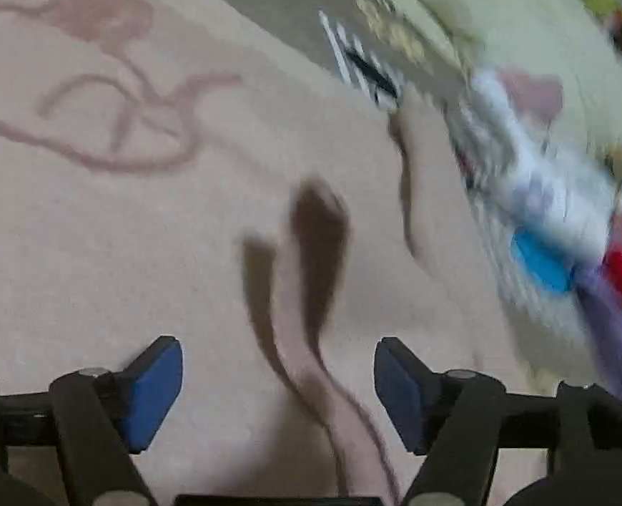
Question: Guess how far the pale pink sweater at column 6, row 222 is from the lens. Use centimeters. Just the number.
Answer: 15.4

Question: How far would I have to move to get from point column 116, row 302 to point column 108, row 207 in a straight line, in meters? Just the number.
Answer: 0.039

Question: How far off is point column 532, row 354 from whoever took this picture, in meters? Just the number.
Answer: 0.409

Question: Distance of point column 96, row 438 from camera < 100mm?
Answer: Yes

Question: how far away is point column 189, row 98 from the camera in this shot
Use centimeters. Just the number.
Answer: 26.6

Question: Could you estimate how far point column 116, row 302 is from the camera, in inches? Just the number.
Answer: 6.8

